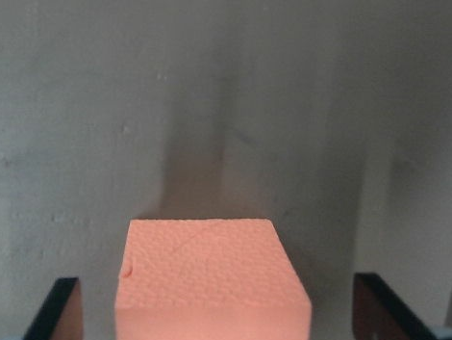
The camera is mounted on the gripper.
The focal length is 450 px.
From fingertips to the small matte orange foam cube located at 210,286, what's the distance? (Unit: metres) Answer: 0.021 m in a straight line.
